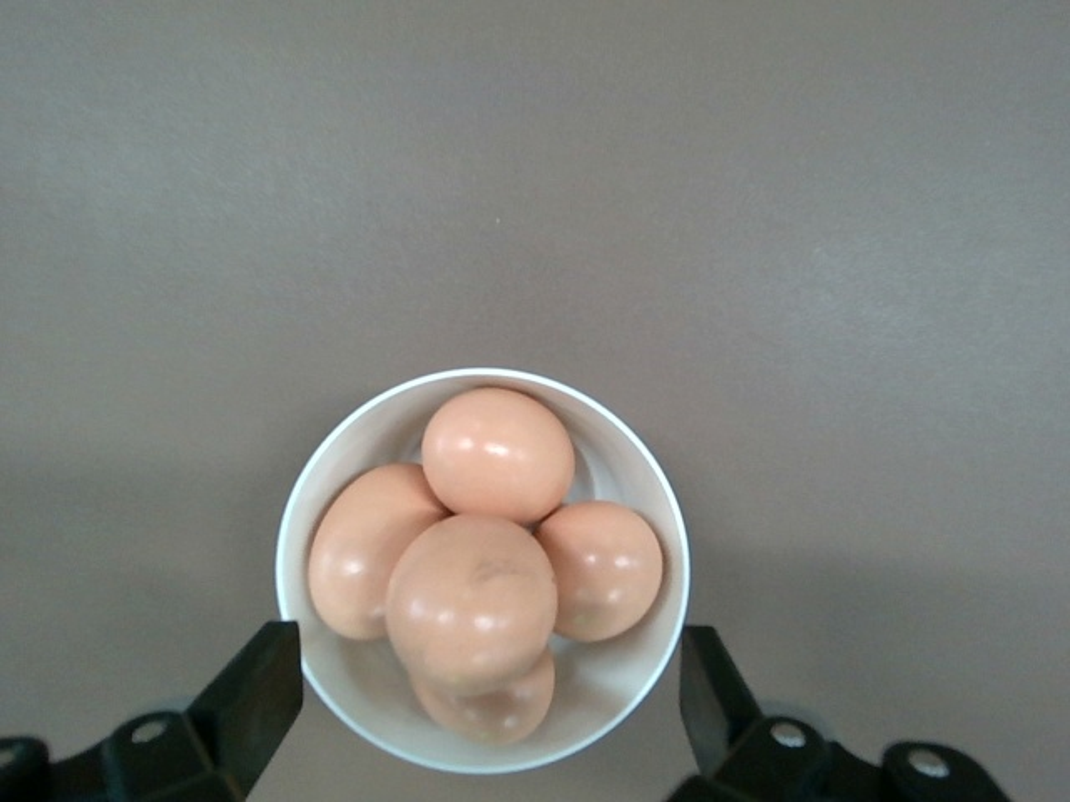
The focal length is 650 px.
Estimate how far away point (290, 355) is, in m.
0.227
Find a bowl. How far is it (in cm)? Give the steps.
Position in the image: (358, 677)
Edge pixels: (276, 571), (687, 571)
Span in pixels = 687 - 276 = 411 px
True span ≈ 11.8 cm
Distance = focal length · true span / span in pixels = 650 · 11.8 / 411 = 18.7 cm
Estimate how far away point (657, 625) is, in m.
0.190
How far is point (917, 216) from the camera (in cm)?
23.0
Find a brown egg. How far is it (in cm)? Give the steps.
Position in the image: (388, 505)
Edge pixels: (328, 623), (413, 464)
Span in pixels = √((413 - 328)² + (623 - 464)²) = 180 px
True span ≈ 5.2 cm
Distance = focal length · true span / span in pixels = 650 · 5.2 / 180 = 18.8 cm
